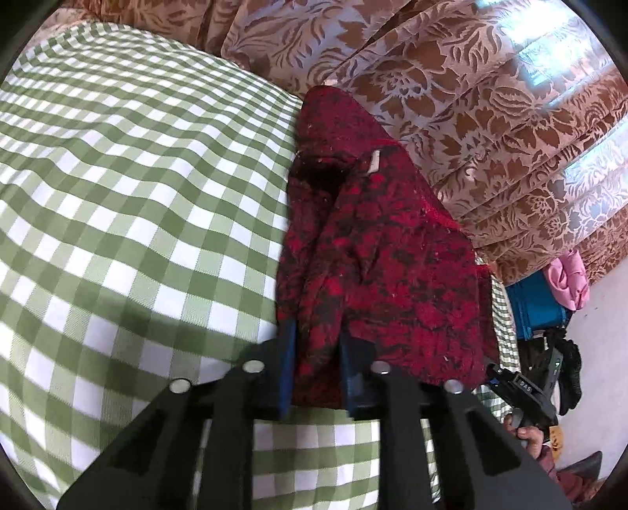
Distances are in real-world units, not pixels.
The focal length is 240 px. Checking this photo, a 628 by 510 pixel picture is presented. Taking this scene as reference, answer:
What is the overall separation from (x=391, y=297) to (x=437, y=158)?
45.8cm

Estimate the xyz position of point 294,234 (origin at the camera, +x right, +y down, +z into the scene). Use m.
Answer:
(-0.013, -0.020, 0.164)

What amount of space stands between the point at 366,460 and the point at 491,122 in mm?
555

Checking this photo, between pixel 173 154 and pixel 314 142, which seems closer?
pixel 173 154

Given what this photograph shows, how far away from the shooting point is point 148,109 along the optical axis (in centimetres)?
14.1

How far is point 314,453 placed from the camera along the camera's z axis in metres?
0.105

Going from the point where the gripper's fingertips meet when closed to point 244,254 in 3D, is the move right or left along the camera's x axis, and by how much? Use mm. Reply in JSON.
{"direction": "left", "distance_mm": 41}

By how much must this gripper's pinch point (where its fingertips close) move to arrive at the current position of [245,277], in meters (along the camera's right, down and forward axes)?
(-0.039, -0.026, 0.004)

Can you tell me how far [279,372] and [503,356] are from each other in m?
0.707

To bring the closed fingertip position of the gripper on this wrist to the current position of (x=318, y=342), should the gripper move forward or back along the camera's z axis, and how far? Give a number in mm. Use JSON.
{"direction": "back", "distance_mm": 28}

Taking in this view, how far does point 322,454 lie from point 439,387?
8.6 cm

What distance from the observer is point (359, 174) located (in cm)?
16.3

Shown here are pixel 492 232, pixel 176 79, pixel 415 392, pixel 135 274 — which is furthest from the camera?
pixel 492 232

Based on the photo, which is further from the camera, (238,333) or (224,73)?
(224,73)

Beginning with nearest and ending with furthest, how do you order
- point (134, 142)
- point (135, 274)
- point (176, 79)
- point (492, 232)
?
point (135, 274) → point (134, 142) → point (176, 79) → point (492, 232)

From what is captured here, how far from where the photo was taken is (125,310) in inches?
3.28

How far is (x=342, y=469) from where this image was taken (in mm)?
107

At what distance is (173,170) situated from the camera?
13.2 cm

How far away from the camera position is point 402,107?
0.360 metres

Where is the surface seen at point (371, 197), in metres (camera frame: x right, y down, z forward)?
(0.039, -0.044, 0.155)

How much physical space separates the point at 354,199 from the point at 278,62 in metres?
0.339

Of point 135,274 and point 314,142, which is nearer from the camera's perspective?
point 135,274

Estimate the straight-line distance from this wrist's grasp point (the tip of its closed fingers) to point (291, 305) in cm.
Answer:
1.6

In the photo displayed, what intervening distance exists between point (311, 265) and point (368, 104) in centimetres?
39.4

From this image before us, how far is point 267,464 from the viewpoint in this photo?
0.285 ft

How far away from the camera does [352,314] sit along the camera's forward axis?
5.04 inches

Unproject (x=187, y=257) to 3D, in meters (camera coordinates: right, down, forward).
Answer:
(-0.067, -0.003, 0.117)
